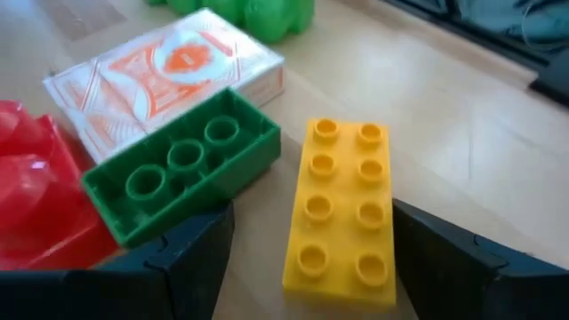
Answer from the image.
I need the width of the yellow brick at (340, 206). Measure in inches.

1.2 in

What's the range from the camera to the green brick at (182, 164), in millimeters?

103 mm

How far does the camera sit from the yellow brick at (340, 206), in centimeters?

9.1 cm

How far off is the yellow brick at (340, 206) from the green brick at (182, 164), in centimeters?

5.7 cm

